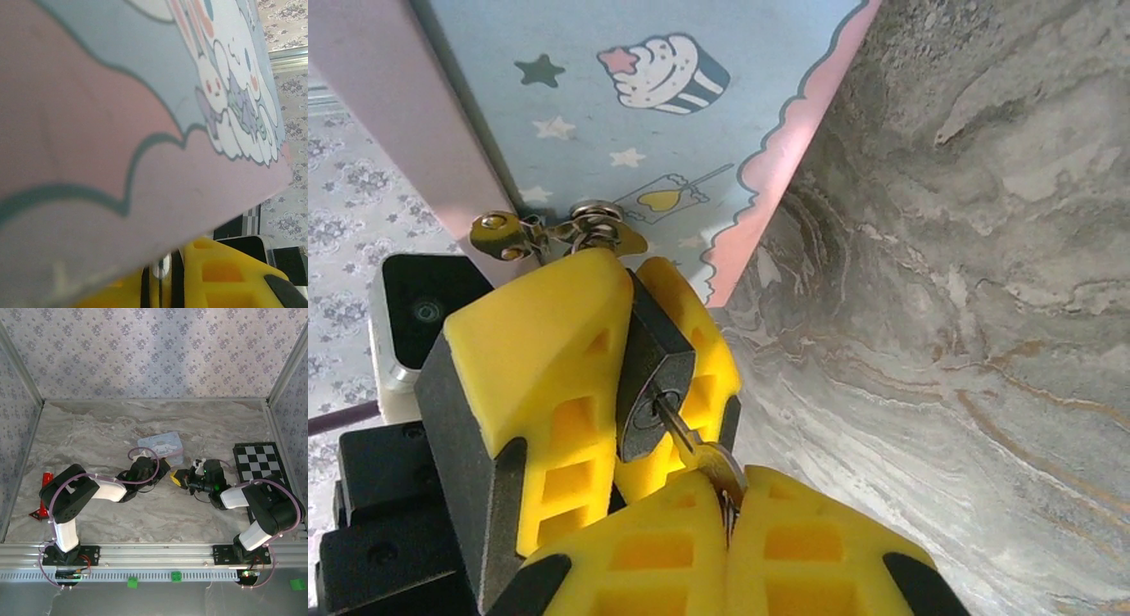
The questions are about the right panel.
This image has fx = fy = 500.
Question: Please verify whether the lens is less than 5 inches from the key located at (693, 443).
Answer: Yes.

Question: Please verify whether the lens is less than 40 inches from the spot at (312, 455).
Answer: Yes.

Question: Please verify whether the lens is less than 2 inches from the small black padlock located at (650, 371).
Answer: No.

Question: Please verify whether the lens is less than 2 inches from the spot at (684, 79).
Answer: No.

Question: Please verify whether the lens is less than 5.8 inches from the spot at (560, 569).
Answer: Yes.

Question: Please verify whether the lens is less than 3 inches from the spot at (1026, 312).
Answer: No.

